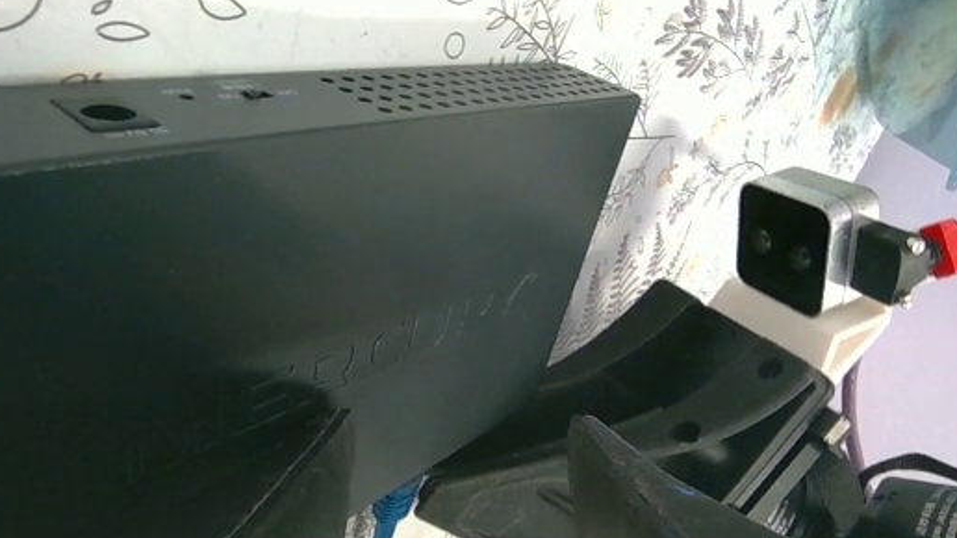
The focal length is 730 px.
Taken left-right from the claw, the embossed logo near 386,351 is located 1.5 centimeters left.
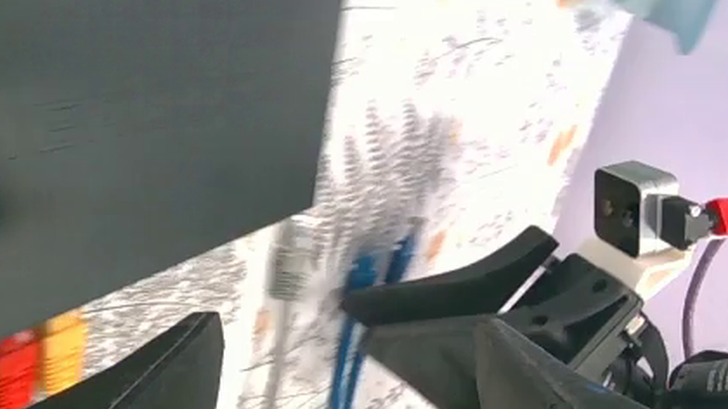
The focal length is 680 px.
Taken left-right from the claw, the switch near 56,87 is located 6.3 centimeters left.
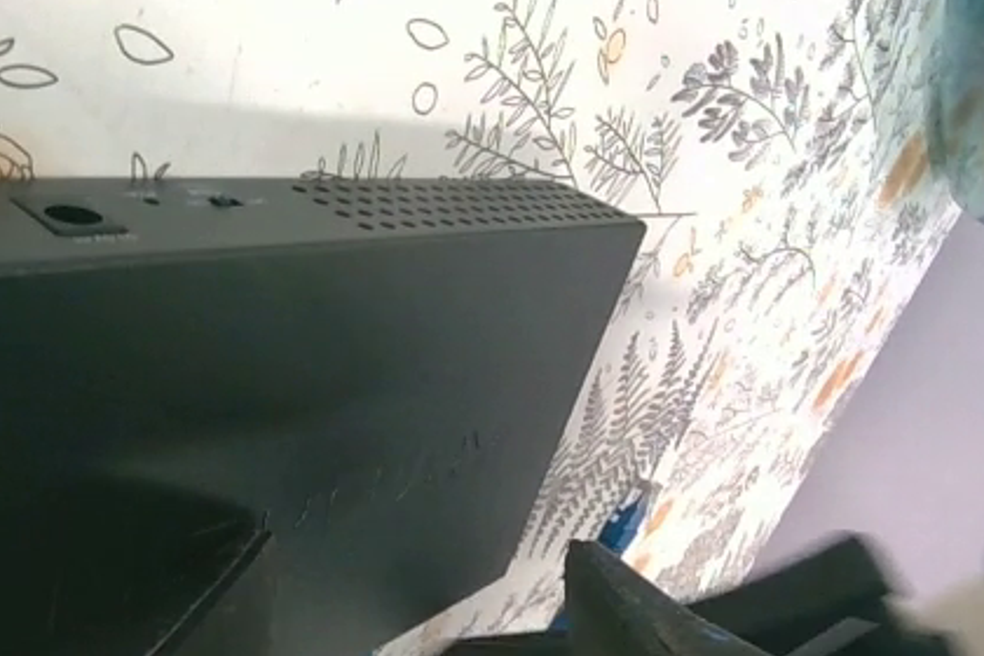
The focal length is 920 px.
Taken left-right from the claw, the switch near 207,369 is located 2.7 centimeters left.
